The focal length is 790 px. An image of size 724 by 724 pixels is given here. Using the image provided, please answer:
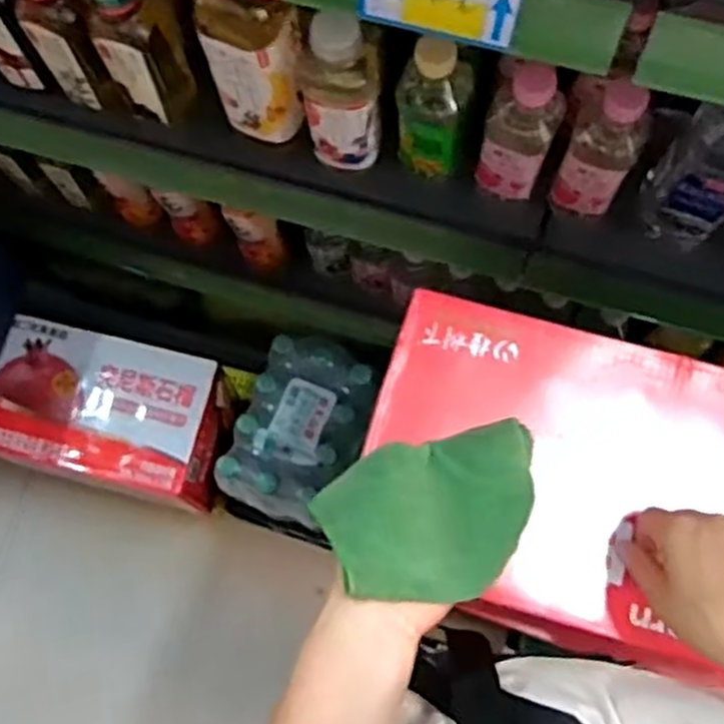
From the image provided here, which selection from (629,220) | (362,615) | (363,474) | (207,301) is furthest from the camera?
(207,301)

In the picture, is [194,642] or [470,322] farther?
[194,642]

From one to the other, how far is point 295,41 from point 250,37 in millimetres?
49

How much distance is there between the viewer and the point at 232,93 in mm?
699

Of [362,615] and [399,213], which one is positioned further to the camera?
[399,213]

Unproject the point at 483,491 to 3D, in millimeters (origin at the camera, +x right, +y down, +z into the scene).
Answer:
(79, 85, 515)

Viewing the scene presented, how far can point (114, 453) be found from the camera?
1.127 meters

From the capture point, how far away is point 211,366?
1.126 meters

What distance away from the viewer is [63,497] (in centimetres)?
145.5

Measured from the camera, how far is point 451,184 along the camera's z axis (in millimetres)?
762

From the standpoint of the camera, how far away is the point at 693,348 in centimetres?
93.9

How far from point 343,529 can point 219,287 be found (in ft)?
2.630

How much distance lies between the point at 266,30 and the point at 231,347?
756mm

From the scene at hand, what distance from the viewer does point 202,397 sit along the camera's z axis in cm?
111.7

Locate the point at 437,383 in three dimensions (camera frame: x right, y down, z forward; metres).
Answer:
(0.057, 0.016, 0.599)

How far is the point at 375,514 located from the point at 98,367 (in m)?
0.776

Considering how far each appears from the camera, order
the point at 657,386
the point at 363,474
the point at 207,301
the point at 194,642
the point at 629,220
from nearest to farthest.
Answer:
the point at 363,474, the point at 657,386, the point at 629,220, the point at 207,301, the point at 194,642

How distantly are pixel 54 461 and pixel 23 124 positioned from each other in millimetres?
471

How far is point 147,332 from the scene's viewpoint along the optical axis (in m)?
1.351

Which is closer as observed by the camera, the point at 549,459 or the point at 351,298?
the point at 549,459

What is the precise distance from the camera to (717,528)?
48.7 centimetres

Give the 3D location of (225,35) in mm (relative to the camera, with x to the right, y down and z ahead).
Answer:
(-109, -260, 633)

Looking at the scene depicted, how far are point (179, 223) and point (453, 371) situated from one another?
60.3 centimetres
